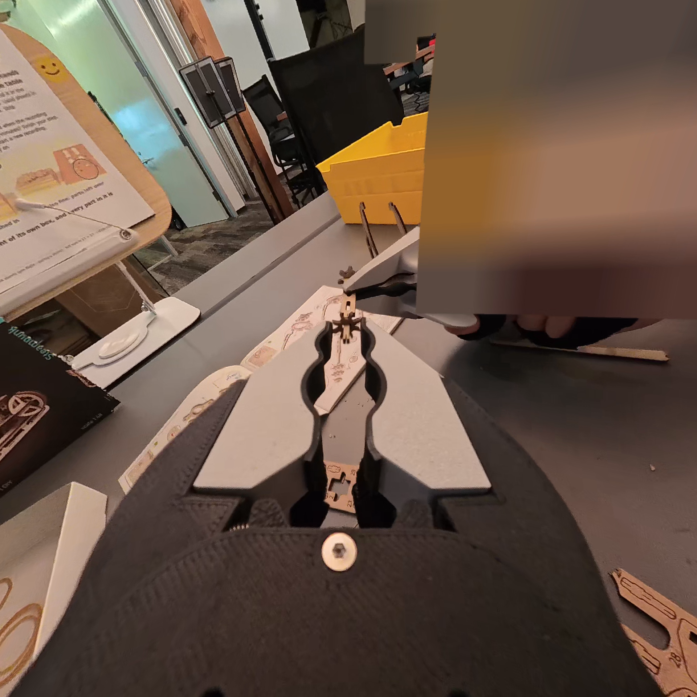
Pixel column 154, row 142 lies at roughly 3590 mm from the camera.
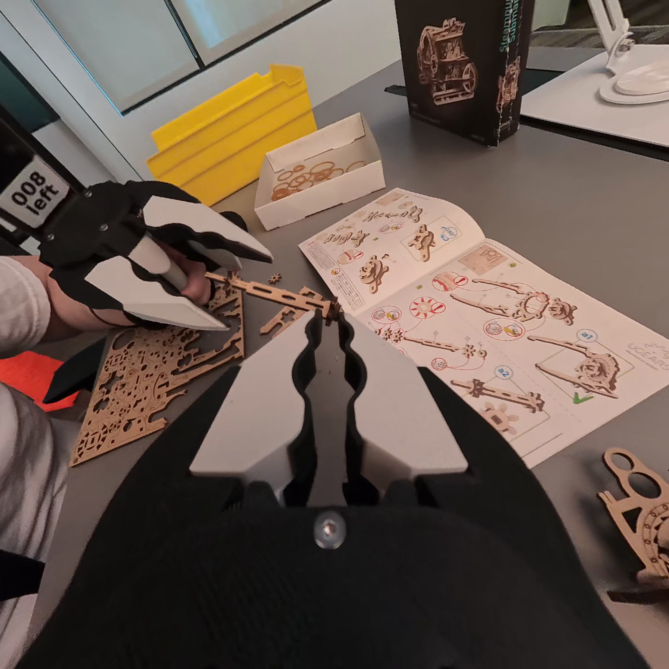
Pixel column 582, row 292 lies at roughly 192 mm from the camera.
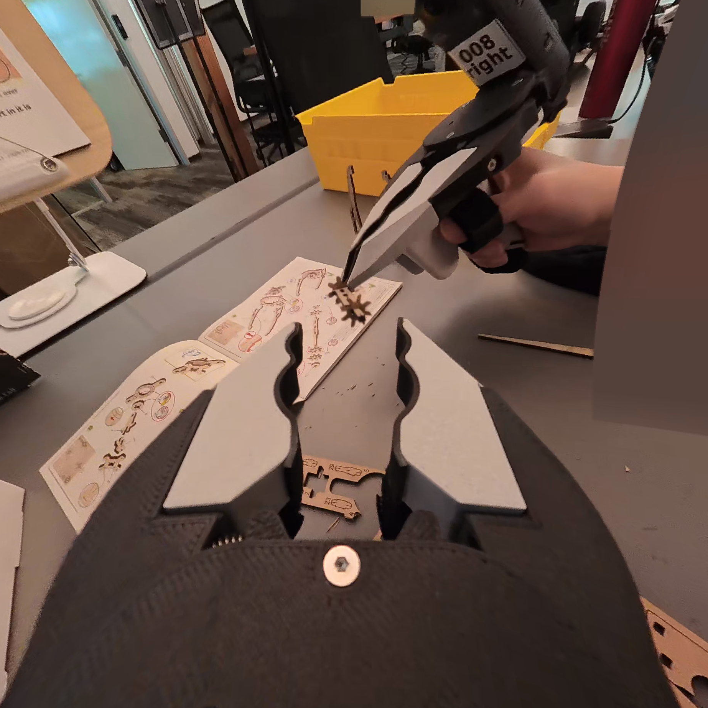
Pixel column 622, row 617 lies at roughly 48 mm from the camera.
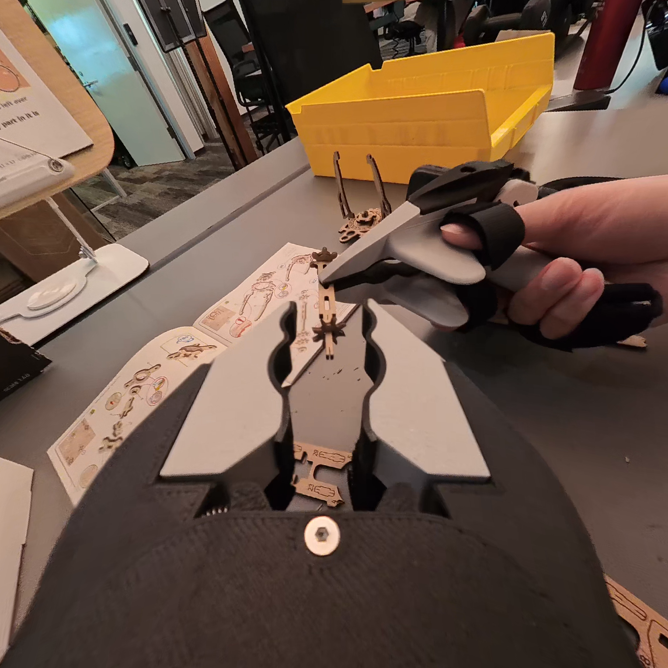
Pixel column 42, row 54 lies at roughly 286 mm from the camera.
